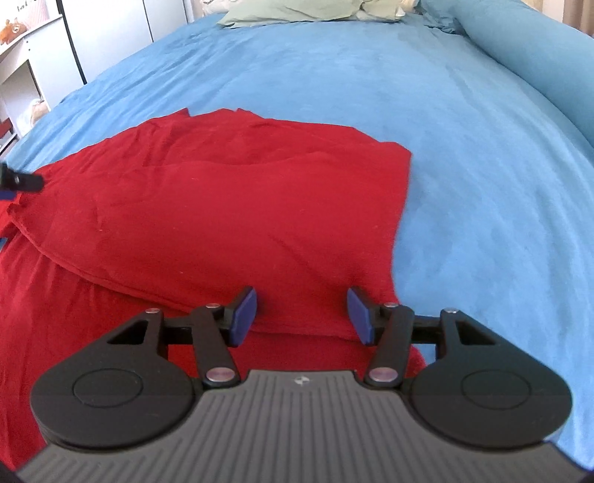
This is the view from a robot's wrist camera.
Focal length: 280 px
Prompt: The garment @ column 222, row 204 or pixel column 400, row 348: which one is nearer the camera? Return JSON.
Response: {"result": "pixel column 400, row 348"}

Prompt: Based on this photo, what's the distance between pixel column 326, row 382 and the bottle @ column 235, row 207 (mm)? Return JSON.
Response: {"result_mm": null}

